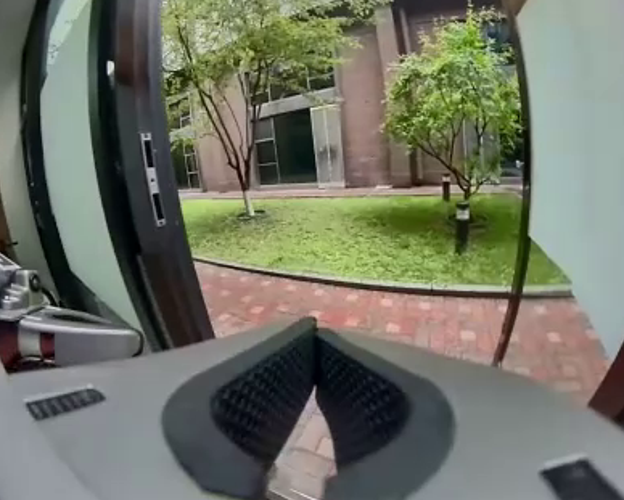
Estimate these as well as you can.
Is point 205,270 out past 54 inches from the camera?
Yes
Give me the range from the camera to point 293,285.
2.270 meters
